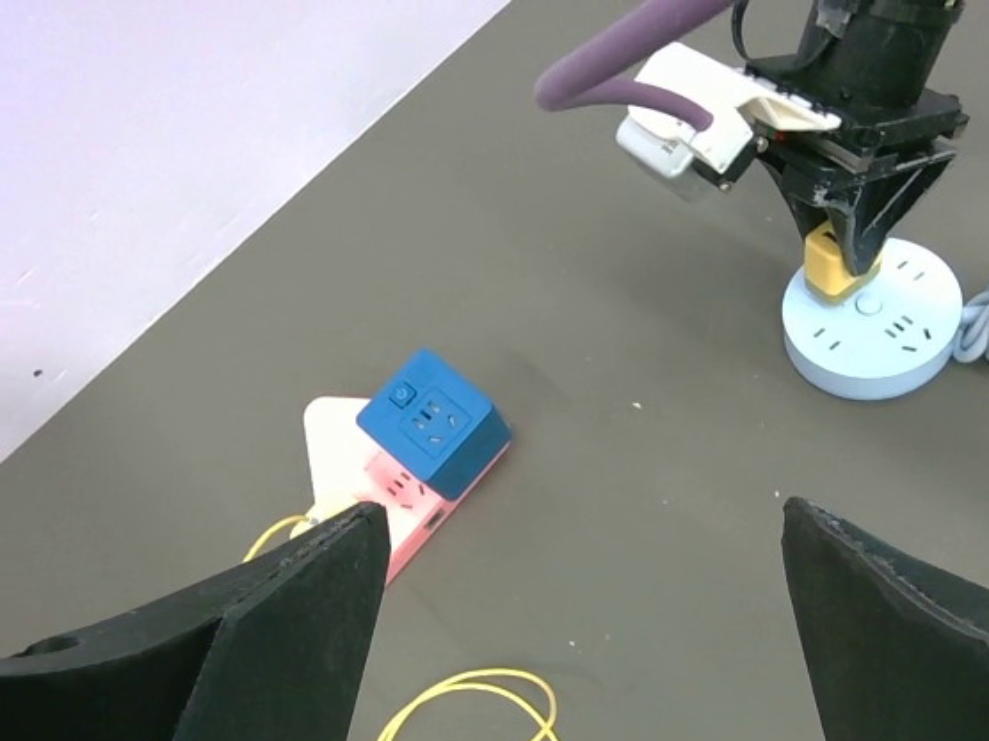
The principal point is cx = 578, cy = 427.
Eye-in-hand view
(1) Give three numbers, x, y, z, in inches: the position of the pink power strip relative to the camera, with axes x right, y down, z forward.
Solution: (-5.6, 1.1, 17.4)
